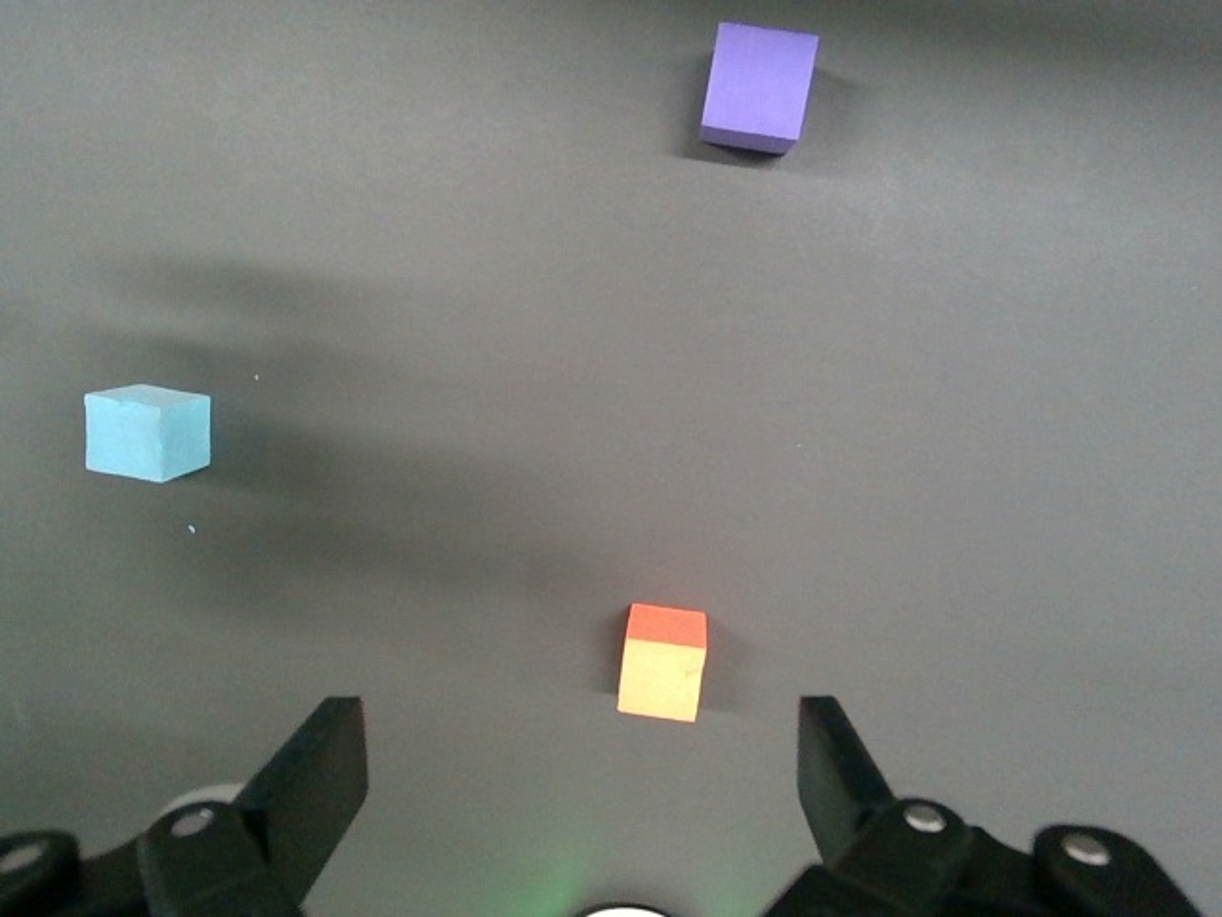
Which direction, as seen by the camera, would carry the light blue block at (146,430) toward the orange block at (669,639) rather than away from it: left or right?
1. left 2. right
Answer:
2
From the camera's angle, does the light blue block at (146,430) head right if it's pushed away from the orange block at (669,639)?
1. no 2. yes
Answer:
1
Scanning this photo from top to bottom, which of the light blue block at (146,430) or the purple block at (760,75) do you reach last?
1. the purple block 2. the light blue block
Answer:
2
